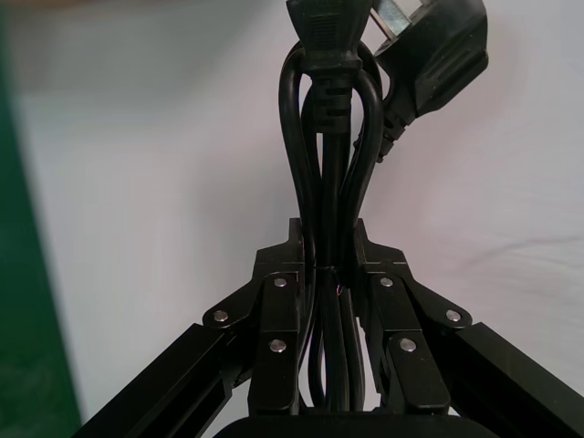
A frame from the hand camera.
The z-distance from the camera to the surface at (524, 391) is 7.7 cm.
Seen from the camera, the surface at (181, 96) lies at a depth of 24.9 cm.
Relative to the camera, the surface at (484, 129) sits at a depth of 18.2 cm.
